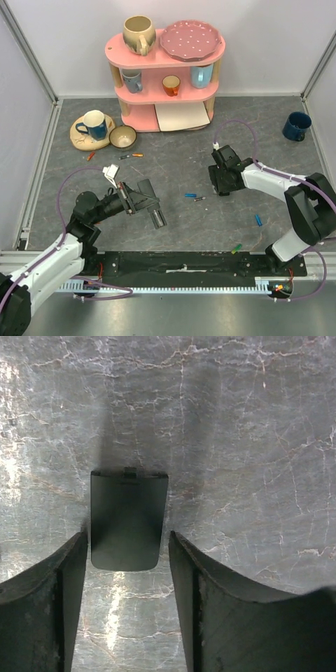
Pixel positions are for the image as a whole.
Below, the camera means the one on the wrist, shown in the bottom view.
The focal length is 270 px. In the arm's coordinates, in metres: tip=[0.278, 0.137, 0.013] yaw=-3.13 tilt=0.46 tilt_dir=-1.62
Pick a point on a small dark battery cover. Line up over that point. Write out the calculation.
Small dark battery cover: pixel (129, 519)
Where the gripper would land: (126, 537)
Gap right in the picture ≈ 0.001 m
Gap up in the picture ≈ 0.013 m
Picture right, in the arm's axes = (cos(yaw), sin(yaw)) = (cos(-3.13), sin(-3.13)) = (-1.000, -0.012)
Picture up, in the arm's axes = (-sin(yaw), cos(yaw)) = (0.012, -1.000)
Move = gap right × picture right + gap up × picture up = 0.001 × (-1.000, -0.012) + 0.013 × (0.012, -1.000) = (-0.001, -0.013) m
Target = tip + move = (0.278, 0.137) + (-0.001, -0.013) = (0.277, 0.124) m
Distance to move = √((-0.001)² + (-0.013)²) = 0.013 m
Lined up to begin with (within 0.02 m)? 0.013 < 0.02, so yes
